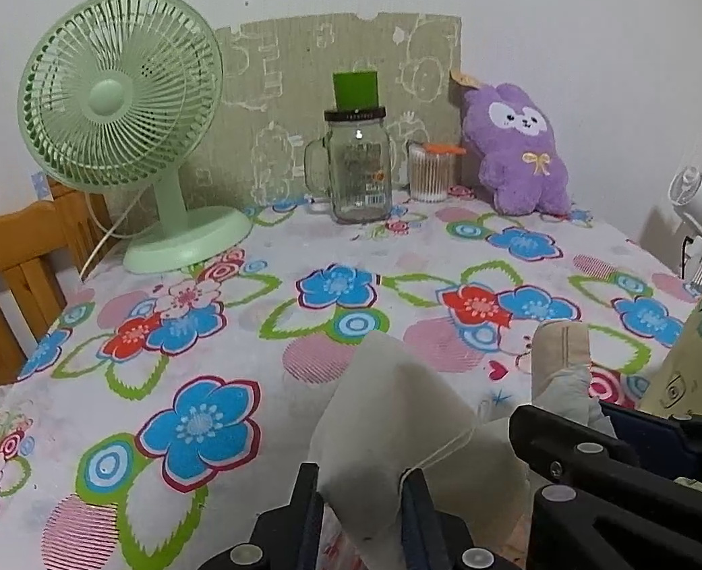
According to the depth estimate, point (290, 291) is 37 centimeters from the camera.
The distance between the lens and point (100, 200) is 56 centimeters.
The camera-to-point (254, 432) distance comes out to 23 centimeters.
